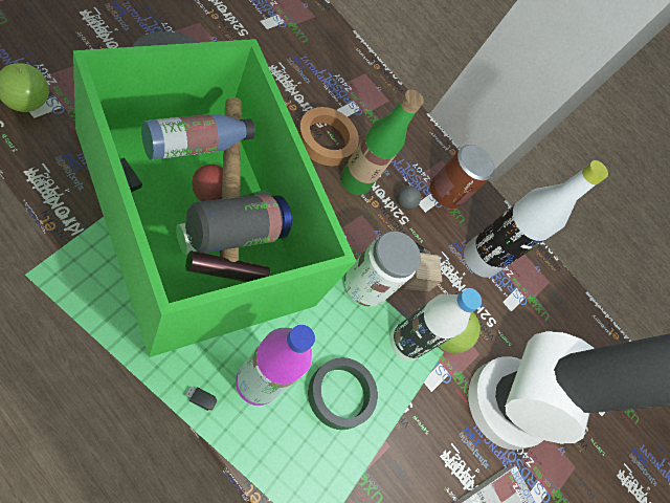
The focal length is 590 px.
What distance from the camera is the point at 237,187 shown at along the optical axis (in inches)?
32.88

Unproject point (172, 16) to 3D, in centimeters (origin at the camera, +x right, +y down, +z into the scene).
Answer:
(-29.6, -42.8, 108.3)

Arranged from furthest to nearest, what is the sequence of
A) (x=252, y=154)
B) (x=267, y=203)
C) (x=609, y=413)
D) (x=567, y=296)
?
1. (x=567, y=296)
2. (x=609, y=413)
3. (x=252, y=154)
4. (x=267, y=203)

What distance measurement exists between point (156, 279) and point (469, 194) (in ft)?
1.993

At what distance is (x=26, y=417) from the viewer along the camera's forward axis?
1.483 meters

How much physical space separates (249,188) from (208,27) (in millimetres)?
347

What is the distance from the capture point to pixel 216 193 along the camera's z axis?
0.852 metres

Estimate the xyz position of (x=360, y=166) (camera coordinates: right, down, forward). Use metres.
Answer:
(0.043, -0.142, 0.991)

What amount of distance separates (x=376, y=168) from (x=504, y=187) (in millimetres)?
1582

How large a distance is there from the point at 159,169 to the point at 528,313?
0.684 metres

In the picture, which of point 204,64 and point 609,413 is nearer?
point 204,64

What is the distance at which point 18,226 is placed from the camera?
167.8 cm

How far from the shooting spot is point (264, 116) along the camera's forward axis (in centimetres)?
90.7

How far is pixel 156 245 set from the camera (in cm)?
87.8

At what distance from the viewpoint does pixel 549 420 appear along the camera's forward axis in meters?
0.832

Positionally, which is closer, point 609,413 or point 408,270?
point 408,270

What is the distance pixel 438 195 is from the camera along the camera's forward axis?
1.098m

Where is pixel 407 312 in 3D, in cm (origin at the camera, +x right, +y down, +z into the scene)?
(12.1, 10.1, 98.6)

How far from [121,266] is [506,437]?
24.52 inches

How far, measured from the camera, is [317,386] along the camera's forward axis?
2.787ft

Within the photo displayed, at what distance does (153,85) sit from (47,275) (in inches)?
12.27

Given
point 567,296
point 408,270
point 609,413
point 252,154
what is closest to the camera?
point 408,270
